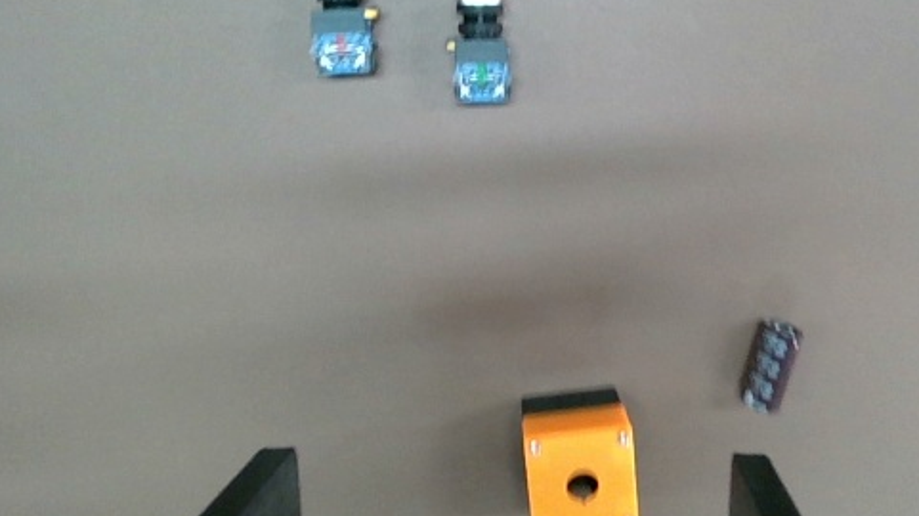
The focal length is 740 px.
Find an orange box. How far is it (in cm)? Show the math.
Pixel: (579, 467)
Opposite edges: (525, 471), (634, 460)
Span in the image = sqrt((634 - 525)^2 + (471 - 460)^2) = 110 px
Actual span ≈ 7.3 cm
Distance from the camera = focal length * actual span / span in the image = 740 * 7.3 / 110 = 49.1 cm
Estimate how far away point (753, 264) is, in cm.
54.0
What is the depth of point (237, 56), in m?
0.476
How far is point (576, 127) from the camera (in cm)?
50.7
